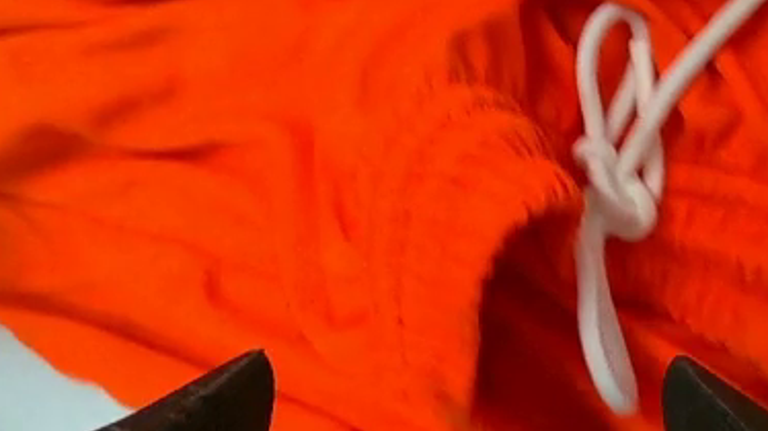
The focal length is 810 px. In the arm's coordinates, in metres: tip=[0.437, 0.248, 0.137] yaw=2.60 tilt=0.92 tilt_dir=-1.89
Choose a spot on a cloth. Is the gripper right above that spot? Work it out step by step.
Cloth: at (175, 140)
Spot straight below the gripper: (566, 339)
Offset right in the image ≈ -0.142 m
Offset up in the image ≈ 0.067 m
Image right, in the arm's axes = (cos(yaw), sin(yaw)) = (cos(2.60), sin(2.60)) = (-0.857, 0.516)
Image up, in the arm's axes = (-sin(yaw), cos(yaw)) = (-0.516, -0.857)
Move = offset right × image right + offset up × image up = -0.142 × (-0.857, 0.516) + 0.067 × (-0.516, -0.857) = (0.087, -0.131) m
Goal = tip + move = (0.437, 0.248) + (0.087, -0.131) = (0.524, 0.117) m
Length of the move = √(0.087² + (-0.131)²) = 0.157 m
Lined up (within 0.02 m)? 0.157 ≥ 0.02, so no
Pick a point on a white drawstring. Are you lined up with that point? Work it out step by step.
White drawstring: at (627, 173)
Spot straight below the gripper: (566, 339)
Offset right in the image ≈ 0.019 m
Offset up in the image ≈ 0.049 m
Image right, in the arm's axes = (cos(yaw), sin(yaw)) = (cos(2.60), sin(2.60)) = (-0.857, 0.516)
Image up, in the arm's axes = (-sin(yaw), cos(yaw)) = (-0.516, -0.857)
Move = offset right × image right + offset up × image up = 0.019 × (-0.857, 0.516) + 0.049 × (-0.516, -0.857) = (-0.042, -0.032) m
Goal = tip + move = (0.437, 0.248) + (-0.042, -0.032) = (0.395, 0.216) m
Length of the move = √((-0.042)² + (-0.032)²) = 0.053 m
Lined up (within 0.02 m)? 0.053 ≥ 0.02, so no
